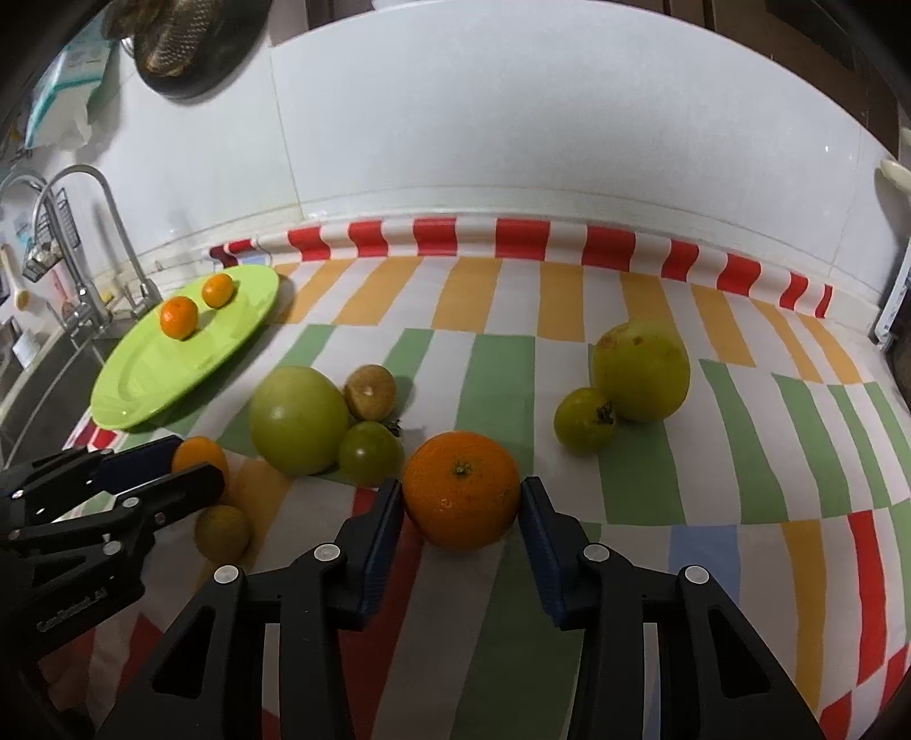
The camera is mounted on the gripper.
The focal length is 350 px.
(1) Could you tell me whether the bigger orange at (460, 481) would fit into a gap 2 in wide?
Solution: yes
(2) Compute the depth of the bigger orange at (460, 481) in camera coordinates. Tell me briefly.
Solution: Roughly 4 in.
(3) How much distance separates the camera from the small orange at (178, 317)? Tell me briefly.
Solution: Roughly 9 in.
